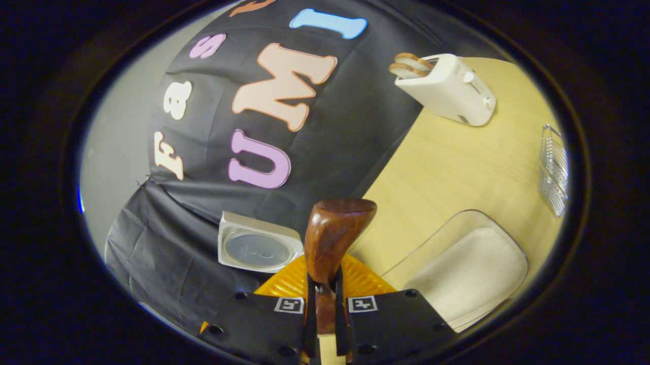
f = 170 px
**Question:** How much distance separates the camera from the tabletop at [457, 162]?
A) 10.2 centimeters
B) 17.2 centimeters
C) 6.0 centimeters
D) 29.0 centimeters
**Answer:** D) 29.0 centimeters

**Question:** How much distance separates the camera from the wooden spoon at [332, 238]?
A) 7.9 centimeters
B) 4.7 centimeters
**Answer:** A) 7.9 centimeters

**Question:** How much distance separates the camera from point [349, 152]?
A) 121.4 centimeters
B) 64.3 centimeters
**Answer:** B) 64.3 centimeters

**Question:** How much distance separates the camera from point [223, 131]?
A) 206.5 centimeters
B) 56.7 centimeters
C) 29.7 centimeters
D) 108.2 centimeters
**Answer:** B) 56.7 centimeters

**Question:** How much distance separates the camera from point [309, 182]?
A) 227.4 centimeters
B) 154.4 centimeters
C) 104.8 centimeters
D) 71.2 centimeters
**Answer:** D) 71.2 centimeters

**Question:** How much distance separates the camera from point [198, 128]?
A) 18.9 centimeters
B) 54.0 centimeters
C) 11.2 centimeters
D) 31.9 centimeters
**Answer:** B) 54.0 centimeters

